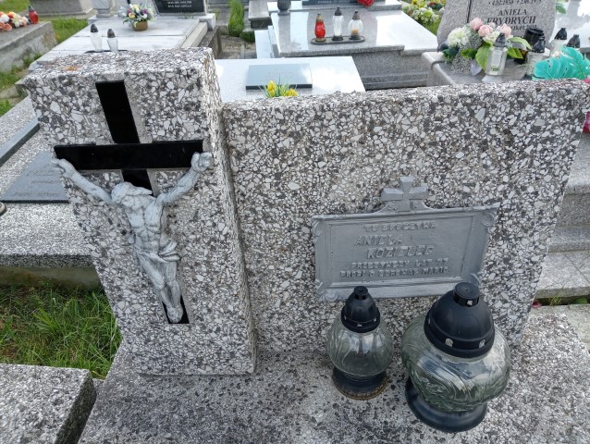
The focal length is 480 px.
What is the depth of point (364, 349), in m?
0.95
